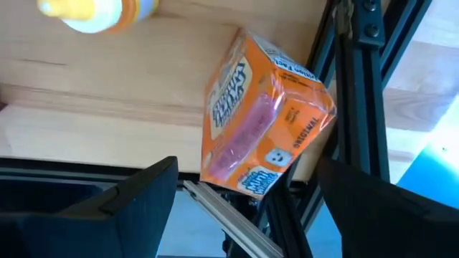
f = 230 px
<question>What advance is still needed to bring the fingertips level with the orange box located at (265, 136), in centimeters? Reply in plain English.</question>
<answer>Looks like 1.1 centimeters.</answer>
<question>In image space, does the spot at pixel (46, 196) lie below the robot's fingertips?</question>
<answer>Yes.</answer>
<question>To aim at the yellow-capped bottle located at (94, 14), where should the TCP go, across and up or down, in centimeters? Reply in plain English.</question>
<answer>You'd go 7.2 centimeters left and 6.7 centimeters up.</answer>
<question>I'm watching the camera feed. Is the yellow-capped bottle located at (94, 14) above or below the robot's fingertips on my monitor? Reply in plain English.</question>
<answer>The yellow-capped bottle located at (94, 14) appears above the robot's fingertips in the image.</answer>
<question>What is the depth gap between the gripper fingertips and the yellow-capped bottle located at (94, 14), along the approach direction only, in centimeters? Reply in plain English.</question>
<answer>2.1 centimeters from the fingertips.</answer>
